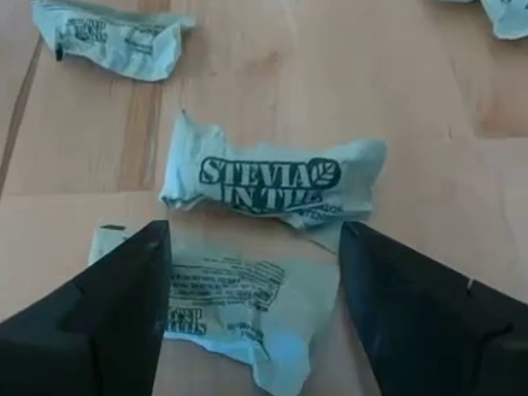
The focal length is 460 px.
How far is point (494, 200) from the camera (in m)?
0.114
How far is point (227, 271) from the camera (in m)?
0.105
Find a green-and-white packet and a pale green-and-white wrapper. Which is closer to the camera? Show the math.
Green-and-white packet: pixel (131, 41), depth ≈ 14.2 cm
Pale green-and-white wrapper: pixel (307, 188), depth ≈ 10.6 cm
Compare the depths: 10.6 < 14.2
Answer: pale green-and-white wrapper
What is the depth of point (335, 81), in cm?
13.7
